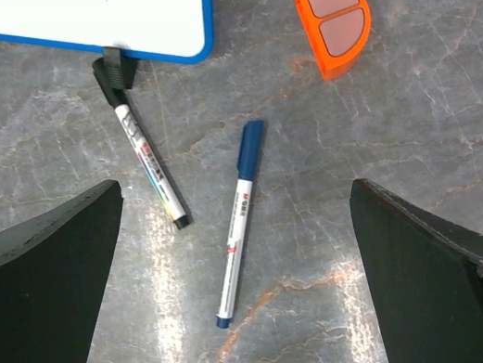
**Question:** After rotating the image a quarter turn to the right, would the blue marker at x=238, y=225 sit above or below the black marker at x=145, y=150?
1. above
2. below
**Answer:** 2. below

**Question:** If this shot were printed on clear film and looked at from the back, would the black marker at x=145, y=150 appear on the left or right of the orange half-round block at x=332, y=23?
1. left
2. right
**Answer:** 2. right

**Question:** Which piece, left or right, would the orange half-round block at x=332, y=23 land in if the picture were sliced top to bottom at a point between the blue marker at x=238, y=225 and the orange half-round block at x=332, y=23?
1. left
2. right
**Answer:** 2. right

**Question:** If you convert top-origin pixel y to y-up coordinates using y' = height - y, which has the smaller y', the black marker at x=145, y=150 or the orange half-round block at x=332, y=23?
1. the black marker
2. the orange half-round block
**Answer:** 1. the black marker

